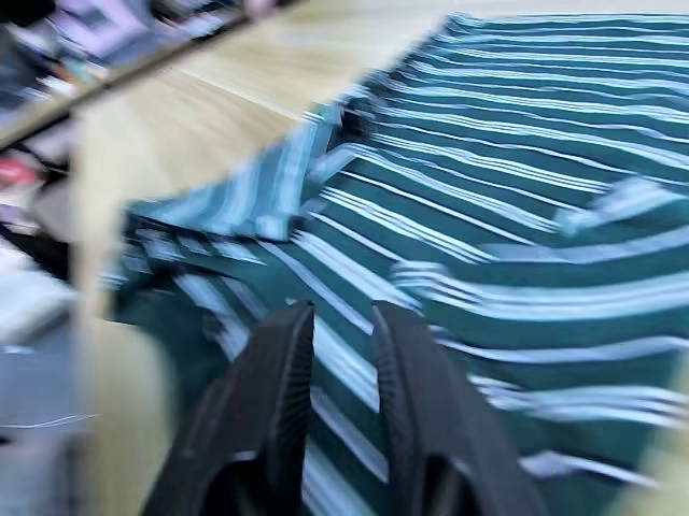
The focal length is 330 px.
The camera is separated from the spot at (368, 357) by 0.136 m.
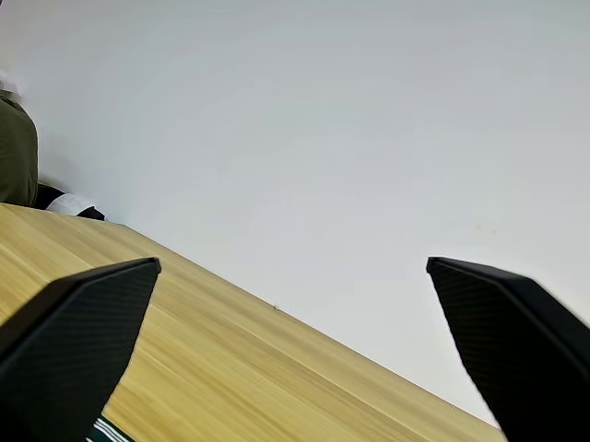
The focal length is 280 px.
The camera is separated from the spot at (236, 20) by 0.900 m.
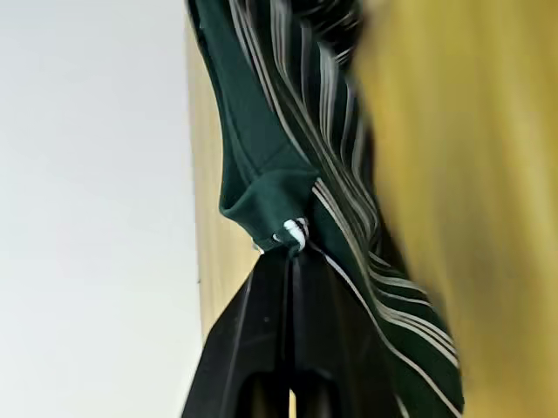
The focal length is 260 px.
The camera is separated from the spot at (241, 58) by 0.124 m.
